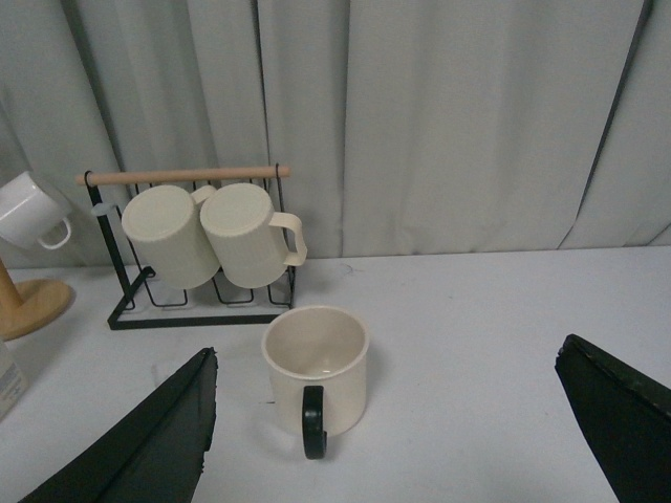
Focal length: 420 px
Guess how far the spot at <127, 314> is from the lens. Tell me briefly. About 509 mm.
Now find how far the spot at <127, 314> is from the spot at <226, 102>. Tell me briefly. Approximately 282 mm.
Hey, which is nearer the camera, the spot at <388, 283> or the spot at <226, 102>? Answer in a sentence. The spot at <226, 102> sits closer.
